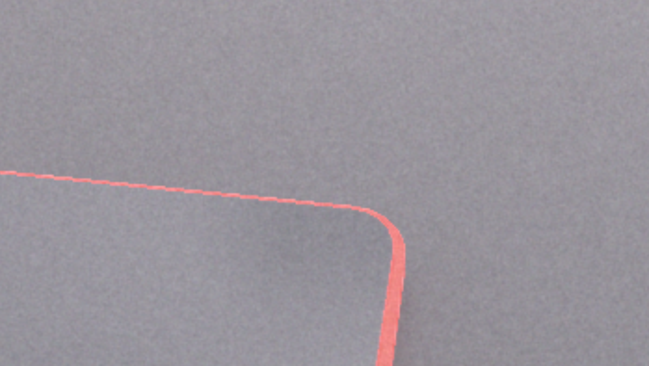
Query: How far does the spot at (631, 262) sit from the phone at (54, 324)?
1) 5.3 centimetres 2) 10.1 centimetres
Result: 2
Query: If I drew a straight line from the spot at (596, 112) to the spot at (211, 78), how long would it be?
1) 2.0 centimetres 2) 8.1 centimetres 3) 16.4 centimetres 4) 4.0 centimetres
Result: 2
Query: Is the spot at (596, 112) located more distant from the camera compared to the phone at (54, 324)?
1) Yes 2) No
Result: 1
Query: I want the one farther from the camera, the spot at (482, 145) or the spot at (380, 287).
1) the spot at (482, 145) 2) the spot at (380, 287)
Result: 1
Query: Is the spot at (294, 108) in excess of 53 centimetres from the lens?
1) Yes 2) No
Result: 2
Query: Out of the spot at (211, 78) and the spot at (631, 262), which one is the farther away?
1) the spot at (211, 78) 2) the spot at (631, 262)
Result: 1
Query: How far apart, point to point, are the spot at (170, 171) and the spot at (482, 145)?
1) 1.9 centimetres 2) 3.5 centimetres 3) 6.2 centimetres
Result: 3
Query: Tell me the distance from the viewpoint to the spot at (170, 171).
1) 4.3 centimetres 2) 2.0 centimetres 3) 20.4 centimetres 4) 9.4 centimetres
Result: 3
